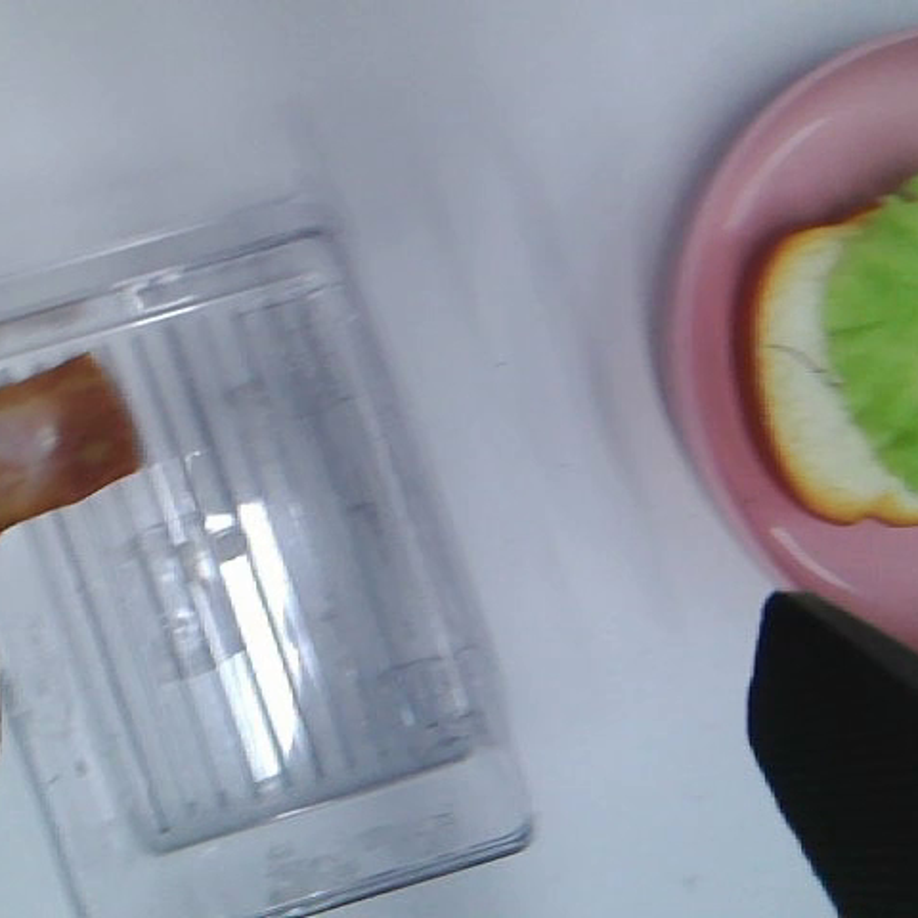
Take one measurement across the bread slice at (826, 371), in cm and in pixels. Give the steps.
Actual size ≈ 9.2 cm
Endpoints: (779, 245), (883, 520)
Size in pixels = sqrt((883 - 779)^2 + (520 - 245)^2) = 294 px
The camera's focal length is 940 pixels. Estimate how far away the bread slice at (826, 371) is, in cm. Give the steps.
Distance = focal length * actual size / size in pixels = 940 * 9.2 / 294 = 29.4 cm
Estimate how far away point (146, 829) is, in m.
0.315
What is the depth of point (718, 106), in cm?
32.0
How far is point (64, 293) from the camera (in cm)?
30.9
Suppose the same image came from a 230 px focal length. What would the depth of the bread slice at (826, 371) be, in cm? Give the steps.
Distance = focal length * actual size / size in pixels = 230 * 9.2 / 294 = 7.2 cm
